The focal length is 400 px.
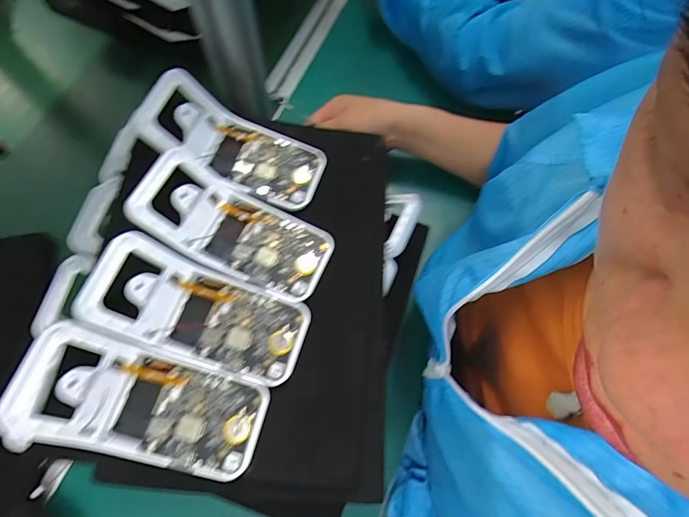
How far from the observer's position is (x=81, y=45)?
2.009ft

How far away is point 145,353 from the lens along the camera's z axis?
0.33 meters

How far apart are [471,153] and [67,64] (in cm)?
64.0

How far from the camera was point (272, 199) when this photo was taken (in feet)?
1.31

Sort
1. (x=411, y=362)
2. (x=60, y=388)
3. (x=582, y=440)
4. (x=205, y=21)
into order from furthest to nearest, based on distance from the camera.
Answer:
(x=411, y=362), (x=205, y=21), (x=60, y=388), (x=582, y=440)

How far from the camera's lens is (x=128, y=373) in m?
0.32

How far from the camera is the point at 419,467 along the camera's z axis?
44.4 centimetres

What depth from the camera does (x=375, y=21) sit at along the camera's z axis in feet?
1.86

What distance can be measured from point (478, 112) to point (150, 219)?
0.45m

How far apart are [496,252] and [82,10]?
2.130 ft

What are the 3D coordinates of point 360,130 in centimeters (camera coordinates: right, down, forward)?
(1.8, -14.7, 46.1)

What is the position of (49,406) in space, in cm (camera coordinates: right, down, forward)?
(-20.9, 10.5, 28.7)

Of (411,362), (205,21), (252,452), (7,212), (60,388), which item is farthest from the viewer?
(7,212)

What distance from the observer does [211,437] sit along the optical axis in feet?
1.04

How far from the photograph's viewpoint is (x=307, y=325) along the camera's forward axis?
358 millimetres

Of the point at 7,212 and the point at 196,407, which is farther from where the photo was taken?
the point at 7,212

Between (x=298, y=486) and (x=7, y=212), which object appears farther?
(x=7, y=212)

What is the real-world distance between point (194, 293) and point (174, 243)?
48 millimetres

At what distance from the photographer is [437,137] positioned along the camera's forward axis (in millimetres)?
478

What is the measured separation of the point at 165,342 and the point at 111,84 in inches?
20.73

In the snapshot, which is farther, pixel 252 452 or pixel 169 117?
pixel 169 117

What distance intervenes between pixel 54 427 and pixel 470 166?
1.578ft

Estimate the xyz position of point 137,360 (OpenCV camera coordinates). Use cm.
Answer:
(-16.8, 8.3, 32.8)
